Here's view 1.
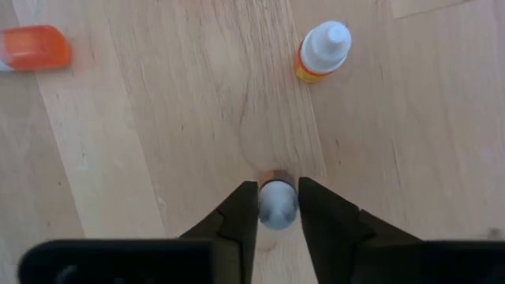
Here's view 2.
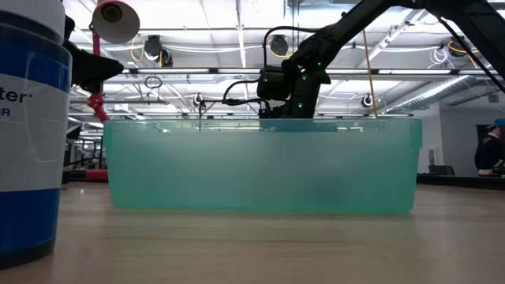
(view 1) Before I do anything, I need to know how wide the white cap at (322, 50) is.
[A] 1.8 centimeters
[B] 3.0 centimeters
[A] 1.8 centimeters

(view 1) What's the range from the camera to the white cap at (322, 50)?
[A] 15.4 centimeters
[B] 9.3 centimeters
[B] 9.3 centimeters

